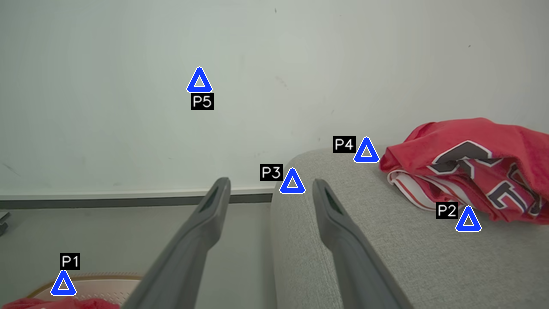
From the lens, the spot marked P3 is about 15.0 inches away.
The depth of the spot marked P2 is 9.2 inches.
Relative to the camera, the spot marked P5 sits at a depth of 21.8 inches.
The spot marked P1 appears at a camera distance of 14.7 inches.
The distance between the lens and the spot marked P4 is 16.2 inches.
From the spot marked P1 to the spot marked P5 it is 20.8 inches.
